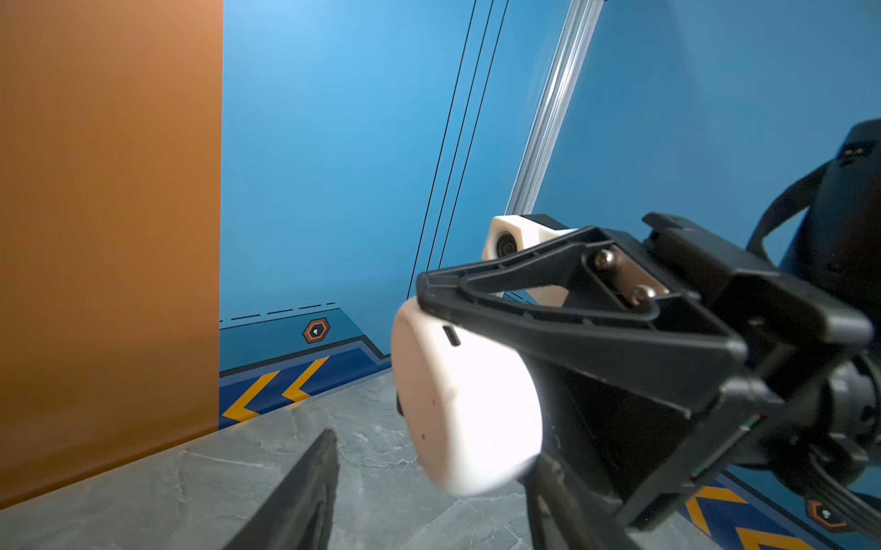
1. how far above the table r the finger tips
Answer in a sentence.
The tips are 33.0 cm up.
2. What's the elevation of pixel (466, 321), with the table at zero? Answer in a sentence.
Its height is 36.9 cm.
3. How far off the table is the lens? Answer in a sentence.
The camera is at 40.8 cm.
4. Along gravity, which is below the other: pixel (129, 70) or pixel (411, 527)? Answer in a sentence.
It's pixel (411, 527).
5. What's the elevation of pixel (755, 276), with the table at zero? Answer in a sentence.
Its height is 40.0 cm.
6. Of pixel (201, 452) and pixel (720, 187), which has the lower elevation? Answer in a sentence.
It's pixel (201, 452).
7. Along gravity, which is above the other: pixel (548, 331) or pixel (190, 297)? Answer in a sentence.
It's pixel (548, 331).
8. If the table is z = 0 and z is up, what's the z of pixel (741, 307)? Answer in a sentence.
It's 39.1 cm up.
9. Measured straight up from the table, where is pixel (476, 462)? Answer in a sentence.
Its height is 34.7 cm.
